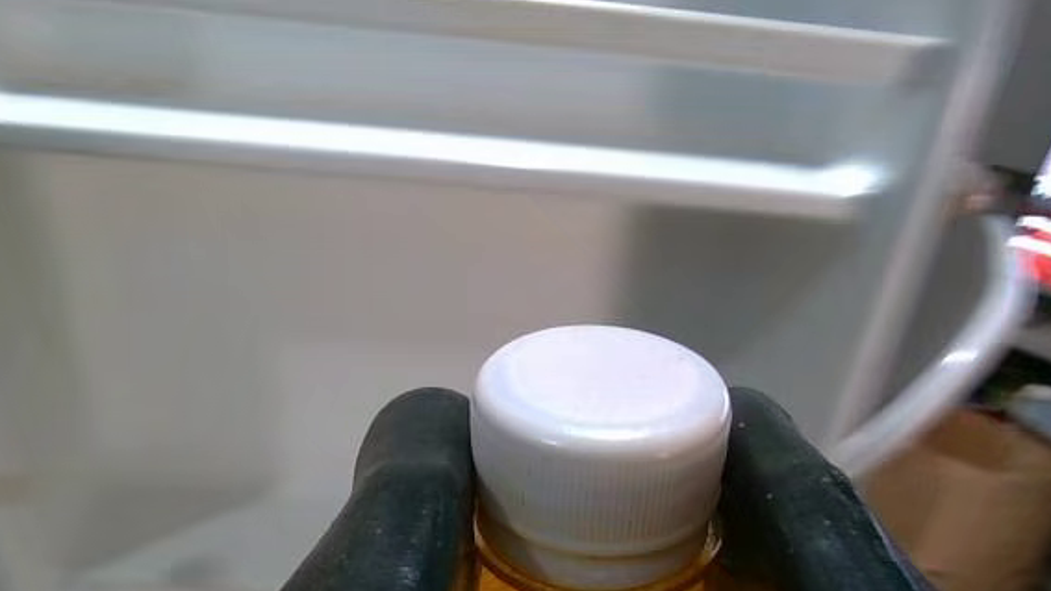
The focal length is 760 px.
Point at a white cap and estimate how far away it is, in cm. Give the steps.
Location: (597, 419)
Edge pixels: (475, 458), (723, 458)
Size in the image = 723 - 475 = 248 px
Actual size ≈ 2.6 cm
Depth = focal length * actual size / size in the image = 760 * 2.6 / 248 = 8.0 cm
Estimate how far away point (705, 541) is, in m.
0.083
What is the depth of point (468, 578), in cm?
7.4
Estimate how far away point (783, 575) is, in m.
0.067
